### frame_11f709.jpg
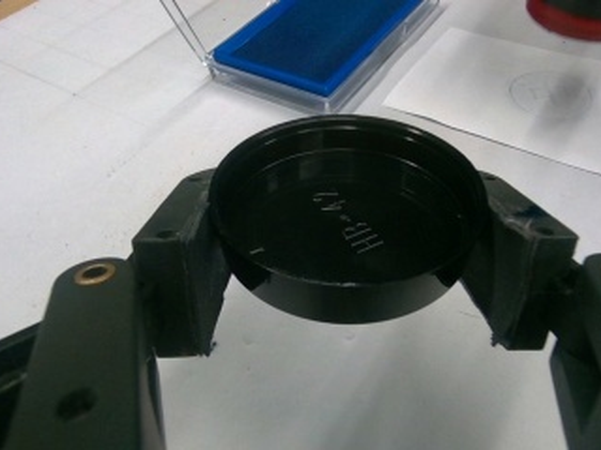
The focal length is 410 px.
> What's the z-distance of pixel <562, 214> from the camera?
0.163 m.
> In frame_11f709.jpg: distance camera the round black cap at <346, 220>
0.107 m.
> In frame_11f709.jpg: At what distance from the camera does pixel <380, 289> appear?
0.075 m.
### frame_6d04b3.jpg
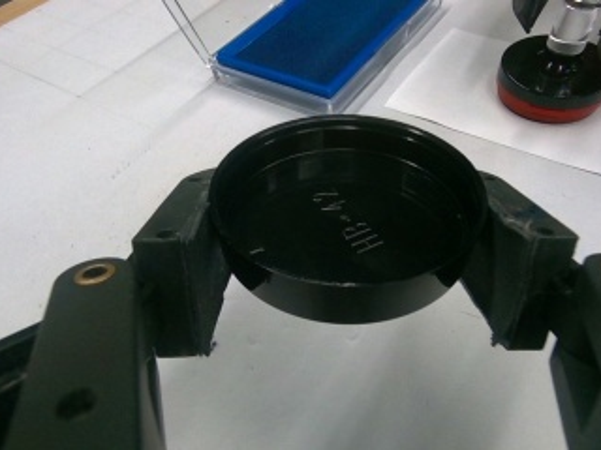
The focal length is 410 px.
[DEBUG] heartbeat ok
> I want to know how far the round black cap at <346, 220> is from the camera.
0.094 m.
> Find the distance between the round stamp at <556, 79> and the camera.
0.175 m.
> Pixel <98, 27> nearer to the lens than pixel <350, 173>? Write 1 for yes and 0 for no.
0
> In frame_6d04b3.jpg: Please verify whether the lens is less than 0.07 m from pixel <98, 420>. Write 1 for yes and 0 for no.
1
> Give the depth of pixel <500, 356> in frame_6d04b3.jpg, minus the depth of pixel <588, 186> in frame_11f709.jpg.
-0.034 m.
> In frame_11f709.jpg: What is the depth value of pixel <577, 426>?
0.064 m.
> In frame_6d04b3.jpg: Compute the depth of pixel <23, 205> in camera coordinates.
0.212 m.
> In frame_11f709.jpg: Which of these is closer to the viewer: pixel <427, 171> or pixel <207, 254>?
Pixel <207, 254>.
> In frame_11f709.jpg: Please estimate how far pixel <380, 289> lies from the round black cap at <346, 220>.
0.035 m.
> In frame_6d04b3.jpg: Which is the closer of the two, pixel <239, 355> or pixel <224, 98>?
Pixel <239, 355>.
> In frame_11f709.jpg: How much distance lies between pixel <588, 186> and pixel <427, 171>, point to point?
0.104 m.
